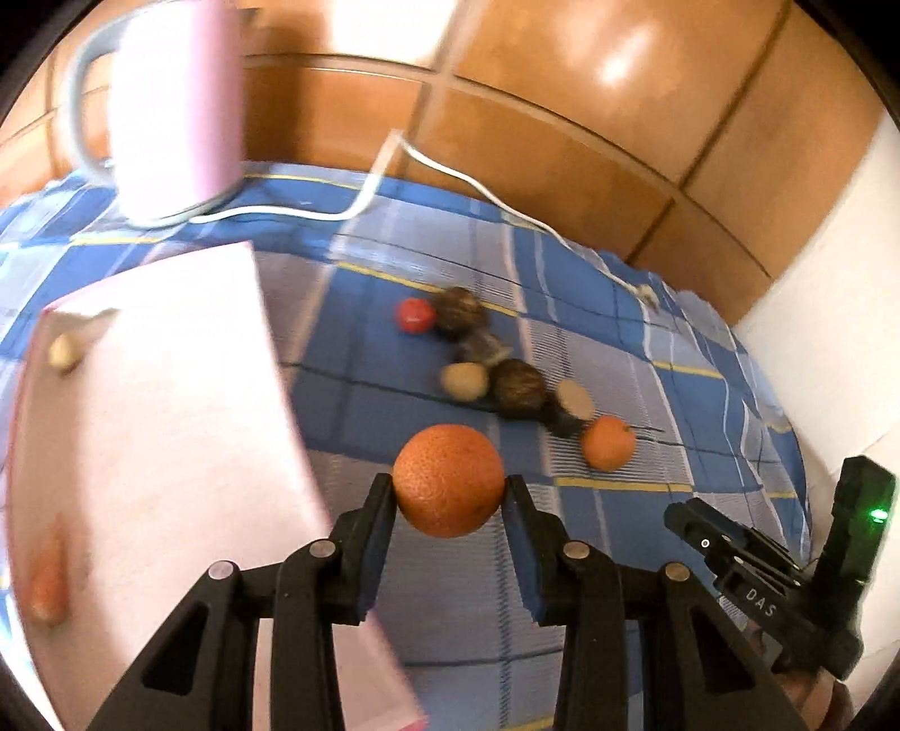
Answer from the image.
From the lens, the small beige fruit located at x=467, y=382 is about 21.2 centimeters away.
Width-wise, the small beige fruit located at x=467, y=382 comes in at 3.0 centimeters.
